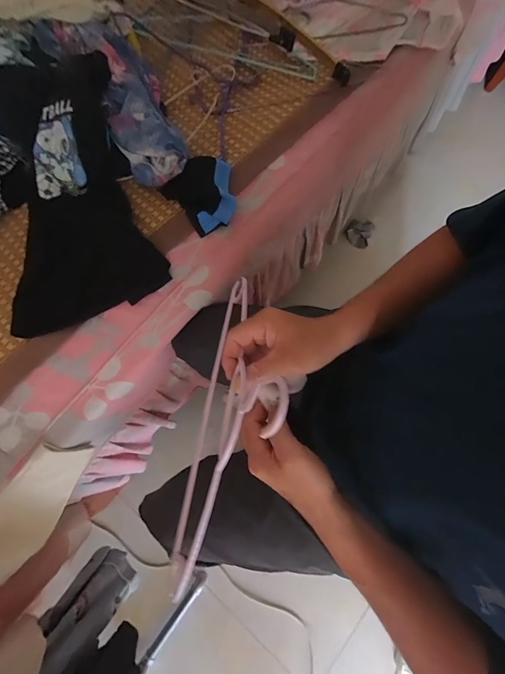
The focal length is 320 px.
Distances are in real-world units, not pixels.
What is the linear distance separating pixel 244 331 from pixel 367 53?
0.644 metres

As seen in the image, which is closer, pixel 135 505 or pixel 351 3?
pixel 351 3

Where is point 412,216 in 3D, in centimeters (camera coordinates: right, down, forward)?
(54.9, -41.4, 111.3)

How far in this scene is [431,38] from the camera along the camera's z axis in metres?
0.601

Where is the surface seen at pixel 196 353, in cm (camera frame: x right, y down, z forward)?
(-10.6, 3.0, 60.1)

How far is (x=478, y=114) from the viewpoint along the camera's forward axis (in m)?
1.044

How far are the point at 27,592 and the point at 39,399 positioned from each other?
314mm

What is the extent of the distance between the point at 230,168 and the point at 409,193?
30.30 inches

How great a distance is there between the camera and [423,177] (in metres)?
1.036

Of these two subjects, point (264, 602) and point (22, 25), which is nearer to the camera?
point (22, 25)

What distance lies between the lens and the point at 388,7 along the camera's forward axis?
633 mm

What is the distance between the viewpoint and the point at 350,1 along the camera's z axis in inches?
25.01

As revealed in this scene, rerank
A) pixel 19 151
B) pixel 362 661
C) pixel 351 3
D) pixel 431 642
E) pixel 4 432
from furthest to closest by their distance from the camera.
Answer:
pixel 362 661
pixel 351 3
pixel 19 151
pixel 4 432
pixel 431 642

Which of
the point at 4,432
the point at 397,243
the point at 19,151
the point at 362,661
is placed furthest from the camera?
the point at 397,243

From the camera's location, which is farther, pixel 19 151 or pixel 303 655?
pixel 303 655

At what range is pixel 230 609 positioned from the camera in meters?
0.869

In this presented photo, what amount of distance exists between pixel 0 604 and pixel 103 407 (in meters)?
0.316

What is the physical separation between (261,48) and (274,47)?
0.097 ft

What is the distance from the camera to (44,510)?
49.1 centimetres

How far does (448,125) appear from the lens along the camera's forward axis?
102.3 centimetres

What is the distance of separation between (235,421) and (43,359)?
32.9 centimetres

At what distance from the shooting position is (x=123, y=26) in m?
0.590

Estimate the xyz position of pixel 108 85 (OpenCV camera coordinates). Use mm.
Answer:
(-242, -423, 522)
